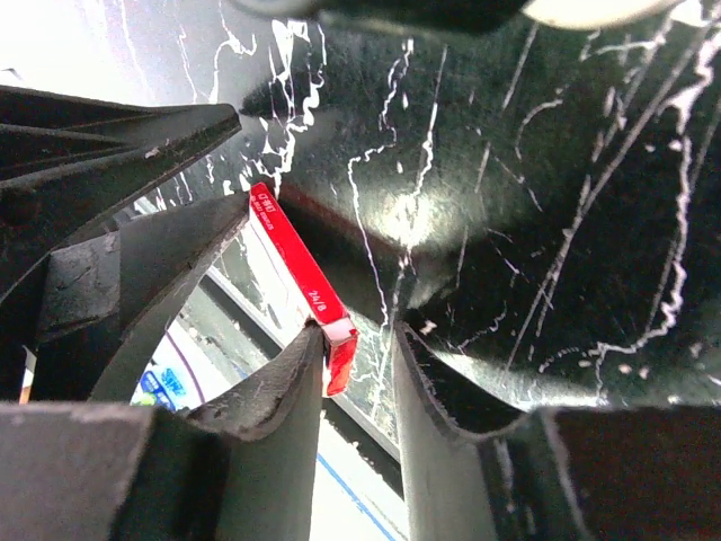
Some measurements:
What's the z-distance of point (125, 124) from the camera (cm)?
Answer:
13.8cm
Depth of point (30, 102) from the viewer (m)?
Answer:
0.130m
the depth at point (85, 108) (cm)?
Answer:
13.6cm
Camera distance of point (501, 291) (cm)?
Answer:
10.9cm
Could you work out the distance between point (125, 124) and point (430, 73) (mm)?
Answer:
100mm
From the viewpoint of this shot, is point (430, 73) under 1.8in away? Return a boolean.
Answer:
false
